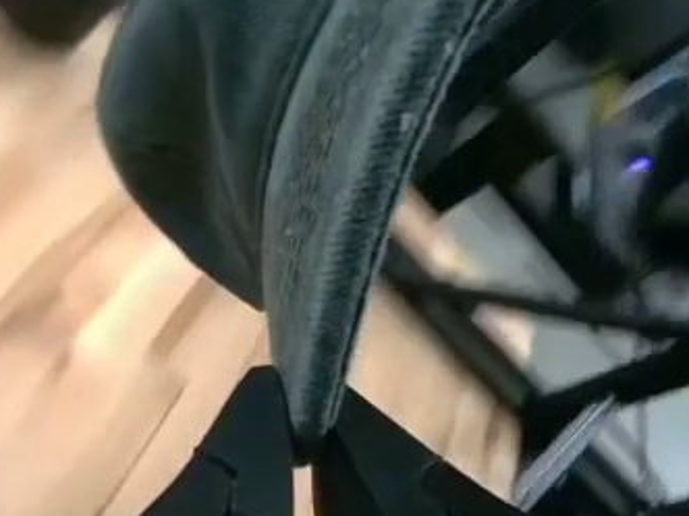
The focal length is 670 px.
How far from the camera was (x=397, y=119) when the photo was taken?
0.08 m

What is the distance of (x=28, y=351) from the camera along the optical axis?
0.42 m

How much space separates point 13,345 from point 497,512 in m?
0.42

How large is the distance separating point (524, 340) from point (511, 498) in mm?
211

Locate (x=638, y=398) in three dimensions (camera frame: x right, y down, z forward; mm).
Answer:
(310, 152, 764)

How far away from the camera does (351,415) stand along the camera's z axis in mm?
87

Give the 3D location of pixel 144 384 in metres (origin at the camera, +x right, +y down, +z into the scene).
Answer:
(-0.146, 0.092, 0.472)

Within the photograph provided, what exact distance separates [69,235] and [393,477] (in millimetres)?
470

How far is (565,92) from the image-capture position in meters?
1.07

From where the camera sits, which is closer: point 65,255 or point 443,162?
point 65,255

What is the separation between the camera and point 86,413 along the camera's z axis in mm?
428

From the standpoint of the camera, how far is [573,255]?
3.409 feet

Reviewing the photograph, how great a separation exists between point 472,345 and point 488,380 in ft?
0.15

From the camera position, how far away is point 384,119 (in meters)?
0.08

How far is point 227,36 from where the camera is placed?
0.377 feet

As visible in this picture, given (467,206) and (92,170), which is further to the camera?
(467,206)

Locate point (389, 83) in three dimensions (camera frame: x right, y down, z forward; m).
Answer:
(0.005, -0.020, 0.082)

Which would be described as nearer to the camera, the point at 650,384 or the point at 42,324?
the point at 42,324

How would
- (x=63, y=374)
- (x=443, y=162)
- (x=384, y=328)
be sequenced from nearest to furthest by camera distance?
(x=63, y=374) < (x=384, y=328) < (x=443, y=162)

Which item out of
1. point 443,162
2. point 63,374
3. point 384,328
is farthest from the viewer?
point 443,162

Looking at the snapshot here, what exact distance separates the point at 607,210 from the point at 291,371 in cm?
107.7

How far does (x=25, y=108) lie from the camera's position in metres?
0.52

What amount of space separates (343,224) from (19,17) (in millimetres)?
543
